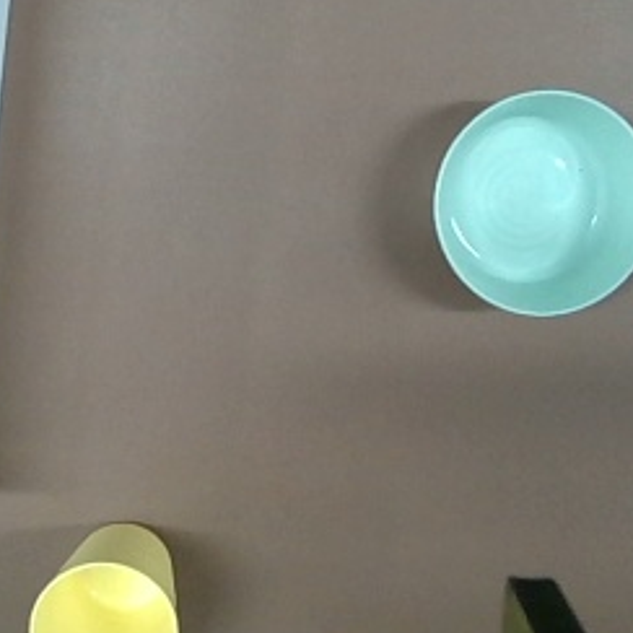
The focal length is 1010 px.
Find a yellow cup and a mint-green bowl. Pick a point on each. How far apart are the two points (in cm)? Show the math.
Yellow cup: pixel (105, 618), depth: about 57.5 cm
Mint-green bowl: pixel (543, 203), depth: about 57.4 cm
Gap across the image: about 34.6 cm
Depth gap = 57.5 - 57.4 = 0.1 cm
Distance = sqrt(gap across the image^2 + depth gap^2) = sqrt(34.6^2 + 0.1^2) = 34.6 cm
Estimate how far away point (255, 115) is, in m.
0.57
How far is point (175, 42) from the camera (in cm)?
56.4
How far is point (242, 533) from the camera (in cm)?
59.5
